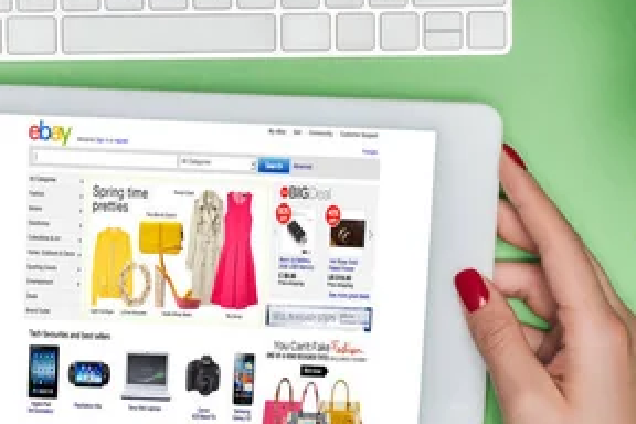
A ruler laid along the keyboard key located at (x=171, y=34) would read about 8.8 cm.
